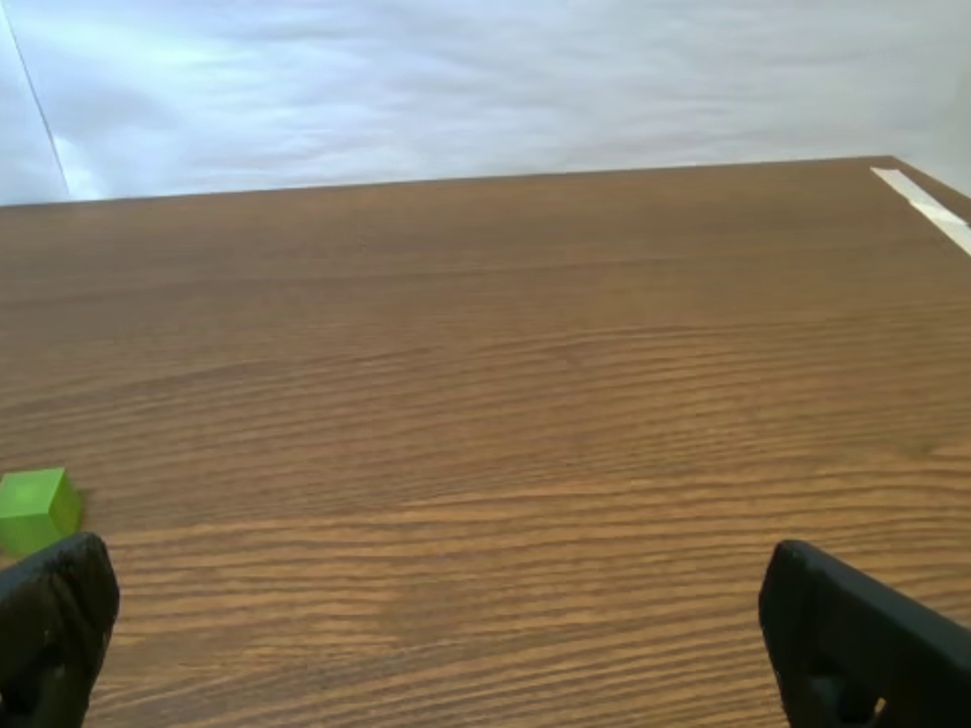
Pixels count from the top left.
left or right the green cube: Left.
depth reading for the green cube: 28.7 centimeters.
